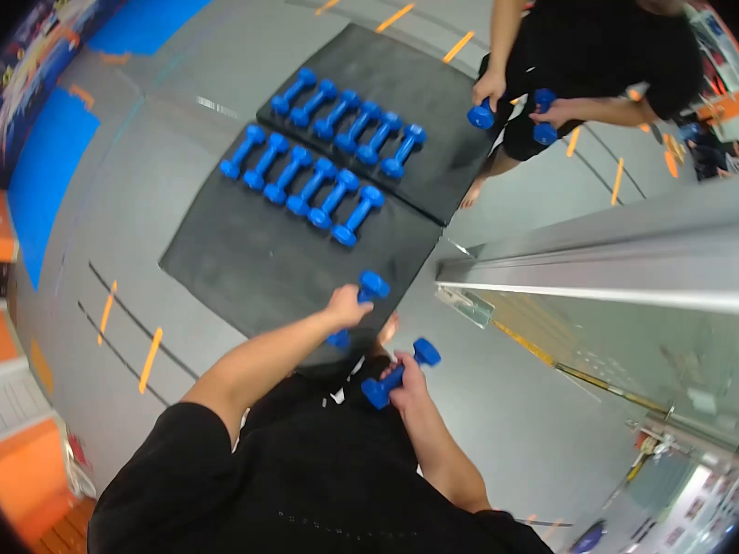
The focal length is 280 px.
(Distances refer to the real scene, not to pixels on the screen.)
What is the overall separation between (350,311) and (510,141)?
888 millimetres

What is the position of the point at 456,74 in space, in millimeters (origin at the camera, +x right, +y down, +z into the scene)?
(330, -775, 840)

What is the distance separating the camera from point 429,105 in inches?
33.06

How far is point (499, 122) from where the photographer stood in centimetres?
88.0

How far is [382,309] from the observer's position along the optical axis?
32.32 inches

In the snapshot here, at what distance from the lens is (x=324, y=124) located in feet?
2.531

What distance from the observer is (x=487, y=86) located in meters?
0.557

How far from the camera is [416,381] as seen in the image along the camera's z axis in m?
0.505

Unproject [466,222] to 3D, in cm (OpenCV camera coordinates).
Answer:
(50.8, -28.6, 140.7)

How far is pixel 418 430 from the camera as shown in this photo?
0.448m

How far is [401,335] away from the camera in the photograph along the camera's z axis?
5.797 ft

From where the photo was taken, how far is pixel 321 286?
0.807 metres

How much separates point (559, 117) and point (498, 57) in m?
0.230

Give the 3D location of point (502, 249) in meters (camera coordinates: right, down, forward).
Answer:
(0.419, -0.087, 0.824)

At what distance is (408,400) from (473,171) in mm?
722

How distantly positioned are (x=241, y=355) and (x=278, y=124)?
0.787 metres
